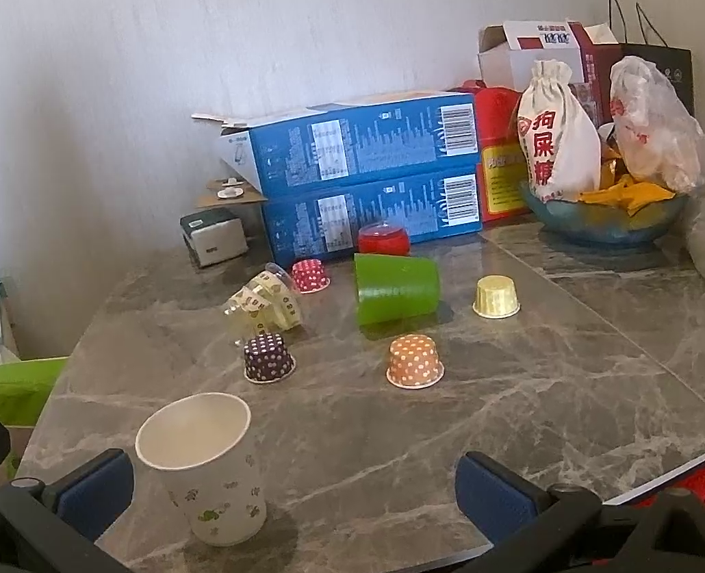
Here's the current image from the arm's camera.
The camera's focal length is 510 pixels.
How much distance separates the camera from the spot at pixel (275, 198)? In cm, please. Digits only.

65.0

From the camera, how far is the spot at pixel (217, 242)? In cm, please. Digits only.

76.5

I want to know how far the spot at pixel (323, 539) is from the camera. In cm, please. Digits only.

27.3

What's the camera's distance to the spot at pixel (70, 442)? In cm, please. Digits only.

39.2

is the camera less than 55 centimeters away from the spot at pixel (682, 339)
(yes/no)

yes

